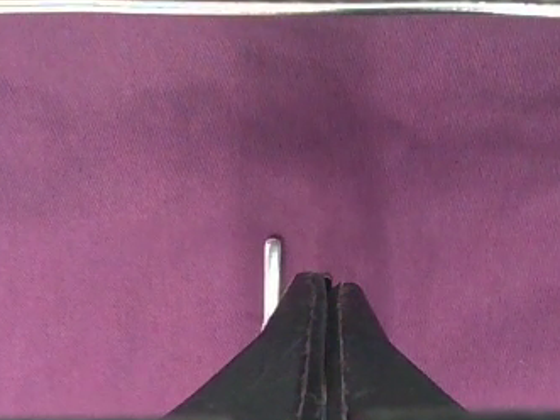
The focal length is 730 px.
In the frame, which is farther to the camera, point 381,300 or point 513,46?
point 381,300

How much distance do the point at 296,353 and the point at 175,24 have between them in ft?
0.277

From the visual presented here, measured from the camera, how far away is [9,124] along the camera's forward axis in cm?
17.1

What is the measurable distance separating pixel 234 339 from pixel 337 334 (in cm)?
7.4

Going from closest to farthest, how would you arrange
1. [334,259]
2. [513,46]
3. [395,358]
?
[395,358], [513,46], [334,259]

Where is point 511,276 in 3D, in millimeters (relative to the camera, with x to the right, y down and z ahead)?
(53, 15, 164)

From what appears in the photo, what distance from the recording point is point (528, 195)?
157 mm

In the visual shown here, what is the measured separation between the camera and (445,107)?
154mm

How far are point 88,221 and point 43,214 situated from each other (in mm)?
11

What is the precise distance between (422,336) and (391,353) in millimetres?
74

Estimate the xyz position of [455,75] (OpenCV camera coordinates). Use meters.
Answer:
(0.037, -0.028, 0.152)

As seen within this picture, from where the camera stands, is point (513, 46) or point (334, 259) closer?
point (513, 46)

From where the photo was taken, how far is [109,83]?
0.164 m

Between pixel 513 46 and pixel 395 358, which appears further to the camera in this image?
pixel 513 46

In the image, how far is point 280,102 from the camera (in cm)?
15.9

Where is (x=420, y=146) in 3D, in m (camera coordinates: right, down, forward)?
(0.031, -0.014, 0.158)

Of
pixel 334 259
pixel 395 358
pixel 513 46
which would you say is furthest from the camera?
pixel 334 259

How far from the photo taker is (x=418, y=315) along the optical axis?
0.171m

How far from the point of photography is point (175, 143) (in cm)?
16.6

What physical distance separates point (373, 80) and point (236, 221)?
0.045m

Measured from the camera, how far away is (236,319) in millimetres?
178

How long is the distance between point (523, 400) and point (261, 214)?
0.078m

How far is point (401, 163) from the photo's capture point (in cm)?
16.0
